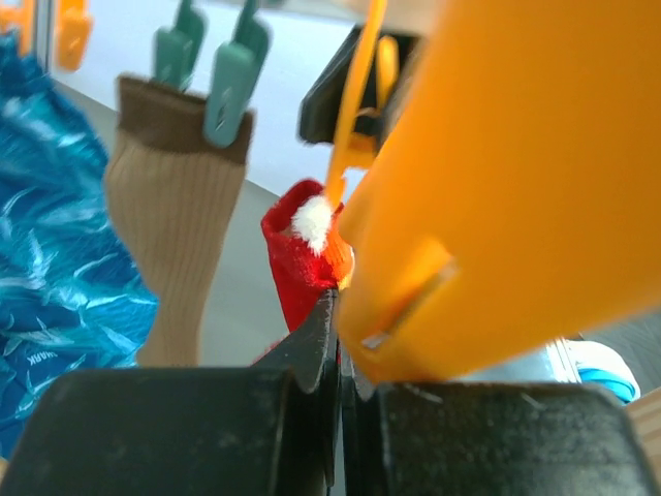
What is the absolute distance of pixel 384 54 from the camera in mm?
121

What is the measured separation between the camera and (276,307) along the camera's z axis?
2.106ft

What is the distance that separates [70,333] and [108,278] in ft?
0.21

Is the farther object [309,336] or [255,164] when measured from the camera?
[255,164]

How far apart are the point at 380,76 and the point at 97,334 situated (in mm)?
413

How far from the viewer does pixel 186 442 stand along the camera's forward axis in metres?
0.03

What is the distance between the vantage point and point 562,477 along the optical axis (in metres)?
0.03

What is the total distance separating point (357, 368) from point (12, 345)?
0.41m

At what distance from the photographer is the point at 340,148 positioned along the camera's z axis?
0.12 metres

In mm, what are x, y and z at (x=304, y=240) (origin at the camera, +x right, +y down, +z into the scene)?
(-11, -3, 137)

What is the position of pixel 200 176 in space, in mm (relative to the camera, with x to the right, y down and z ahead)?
(-46, -25, 137)

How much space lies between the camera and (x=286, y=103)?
0.76 meters

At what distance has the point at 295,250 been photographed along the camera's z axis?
5.39 inches

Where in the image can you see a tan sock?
(171,238)

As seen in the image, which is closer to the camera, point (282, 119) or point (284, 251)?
point (284, 251)

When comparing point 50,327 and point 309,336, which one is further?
point 50,327

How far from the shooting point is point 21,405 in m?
0.36

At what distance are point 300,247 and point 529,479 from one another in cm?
11.3
